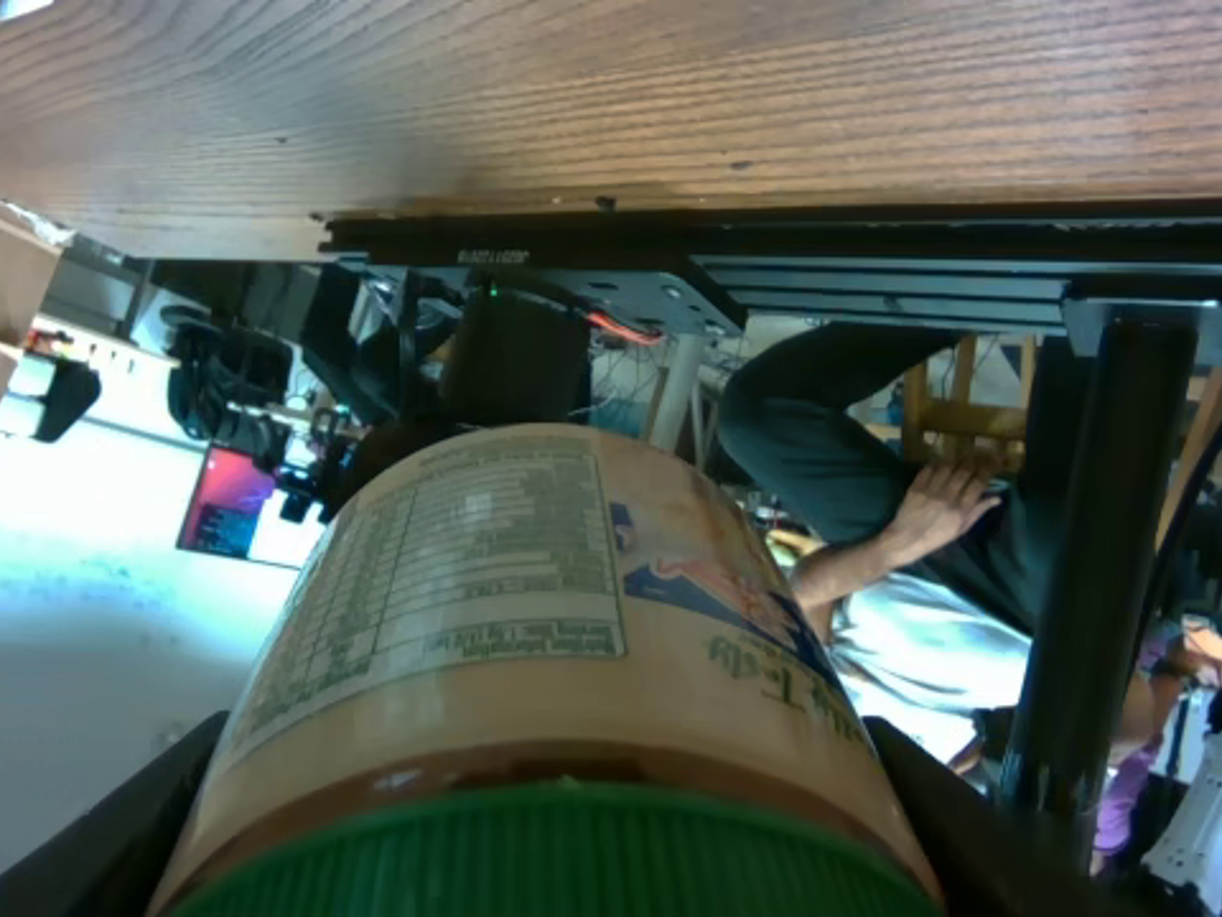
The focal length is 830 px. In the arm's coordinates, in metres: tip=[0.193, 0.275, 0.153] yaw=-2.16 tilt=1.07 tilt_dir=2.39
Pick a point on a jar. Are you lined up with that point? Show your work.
Jar: pixel (525, 599)
Going straight down, the gripper lands at: (648, 497)
Gap right in the image ≈ -0.009 m
Gap up in the image ≈ 0.021 m, after correcting for the viewing angle (in raw pixels, the point is below the landing spot)
Image right, in the arm's axes = (cos(yaw), sin(yaw)) = (cos(-2.16), sin(-2.16)) = (-0.556, -0.831)
Image up, in the arm's axes = (-sin(yaw), cos(yaw)) = (0.831, -0.556)
Move = gap right × image right + gap up × image up = -0.009 × (-0.556, -0.831) + 0.021 × (0.831, -0.556) = (0.022, -0.004) m
Target = tip + move = (0.193, 0.275) + (0.022, -0.004) = (0.215, 0.271) m
Length of the move = √(0.022² + (-0.004)²) = 0.022 m
Lined up (within 0.02 m)? 0.022 ≥ 0.02, so no
